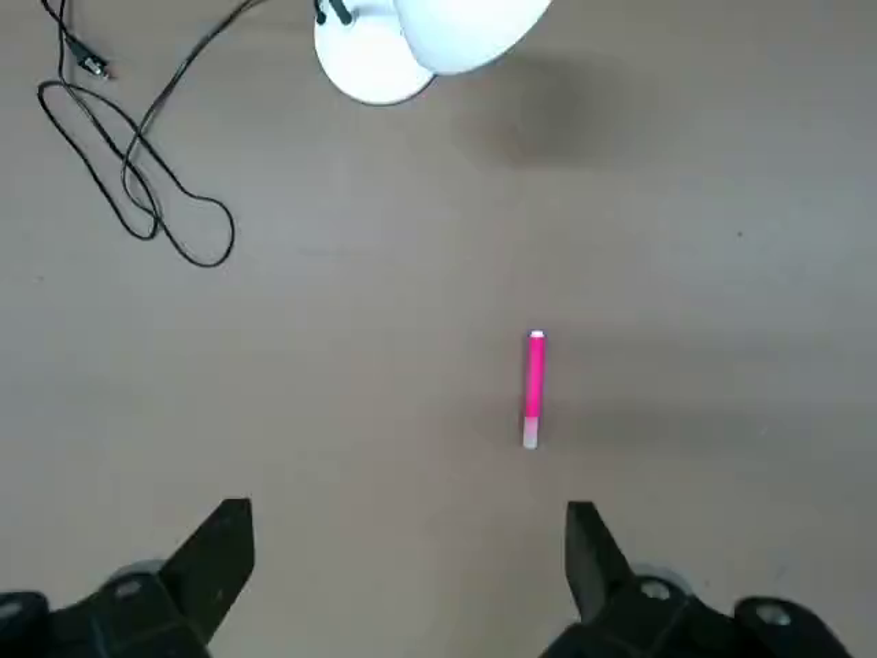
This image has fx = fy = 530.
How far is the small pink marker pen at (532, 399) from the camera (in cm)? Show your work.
True size: about 13.3 cm
Edges: (530, 449), (537, 331)
Size in the image = sqrt((537 - 530)^2 + (449 - 331)^2) = 118 px
Distance = focal length * true size / size in the image = 530 * 13.3 / 118 = 59.7 cm
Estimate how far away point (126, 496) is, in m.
0.630
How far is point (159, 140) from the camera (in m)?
0.586
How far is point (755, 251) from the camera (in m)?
0.578
